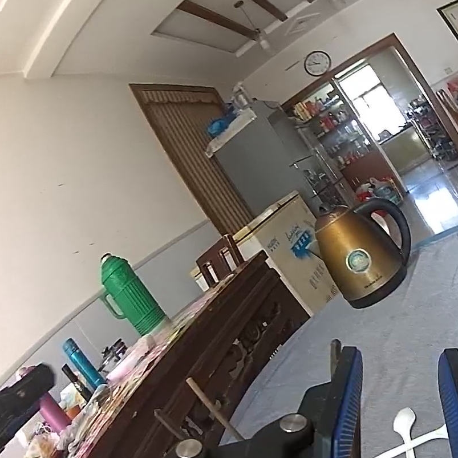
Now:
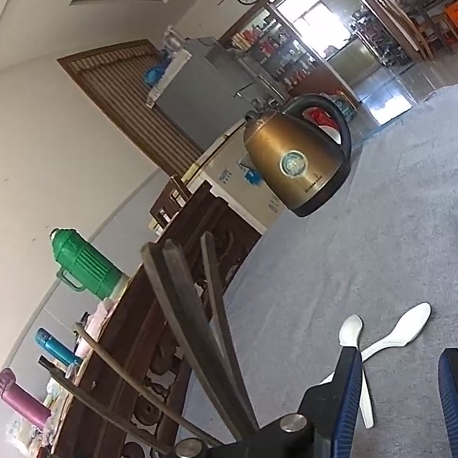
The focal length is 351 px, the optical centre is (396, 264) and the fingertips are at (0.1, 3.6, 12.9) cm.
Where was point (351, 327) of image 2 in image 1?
[404, 418]
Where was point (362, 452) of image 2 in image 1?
out of view
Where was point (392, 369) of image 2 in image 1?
[439, 456]
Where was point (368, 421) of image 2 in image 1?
out of view
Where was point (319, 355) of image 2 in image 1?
[371, 437]
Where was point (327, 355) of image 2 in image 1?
[378, 438]
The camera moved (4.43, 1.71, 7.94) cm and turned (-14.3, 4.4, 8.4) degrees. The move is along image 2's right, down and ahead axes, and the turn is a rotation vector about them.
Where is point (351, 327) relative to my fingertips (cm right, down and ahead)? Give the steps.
Same point in image 1: (404, 418)
Lens distortion: too large to triangulate
Depth by eye ~ 35.5 cm
Right of the camera = (x - centre x) * depth / focal length = (351 - 396) * 35.5 / 351 = -4.6 cm
Down from the camera = (y - centre y) * depth / focal length = (327 - 264) * 35.5 / 351 = 6.4 cm
Offset = (right, down, depth) - fingertips = (-4.6, 6.4, 35.5) - (0.1, 3.6, 12.9) = (-4.7, 2.8, 22.6) cm
Between the fingers? no
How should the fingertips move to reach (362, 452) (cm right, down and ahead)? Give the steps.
Same point in image 1: out of view, so can't triangulate
Depth by eye ~ 25.0 cm
Right of the camera ~ -2.7 cm
Down from the camera ~ 14.9 cm
Offset = (right, down, depth) - fingertips = (-2.7, 14.9, 25.0) - (0.1, 3.6, 12.9) = (-2.8, 11.3, 12.1) cm
Between the fingers? no
